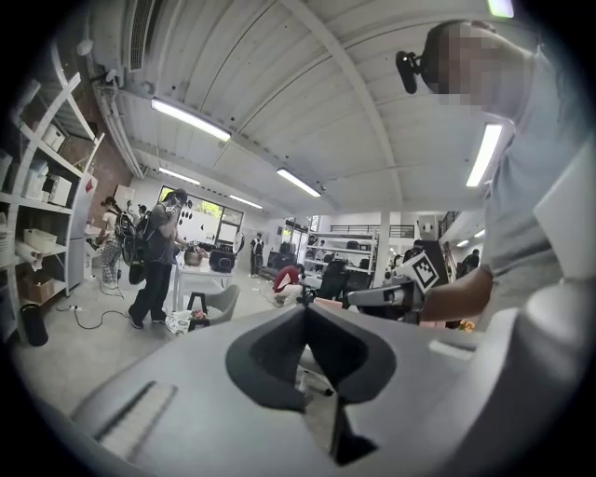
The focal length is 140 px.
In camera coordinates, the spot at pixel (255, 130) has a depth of 188.1 centimeters.
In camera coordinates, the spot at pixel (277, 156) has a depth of 250.9 centimeters.
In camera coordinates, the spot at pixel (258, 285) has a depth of 385.1 centimeters.
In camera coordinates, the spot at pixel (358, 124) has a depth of 148.7 centimeters.
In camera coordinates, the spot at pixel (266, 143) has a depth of 215.6 centimeters.
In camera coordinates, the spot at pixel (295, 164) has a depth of 267.9 centimeters.
